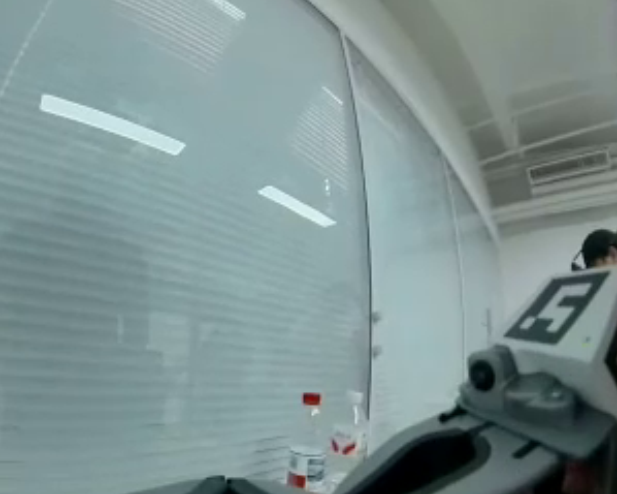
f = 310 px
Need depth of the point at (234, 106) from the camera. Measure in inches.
Approximately 26.7 inches.
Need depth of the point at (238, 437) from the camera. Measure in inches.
Approximately 18.9 inches.
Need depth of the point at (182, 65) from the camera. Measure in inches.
Approximately 23.6 inches.
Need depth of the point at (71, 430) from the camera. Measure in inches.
Approximately 10.9 inches.
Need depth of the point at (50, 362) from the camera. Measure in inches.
Approximately 11.3 inches.
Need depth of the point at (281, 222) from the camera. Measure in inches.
Approximately 27.4 inches.
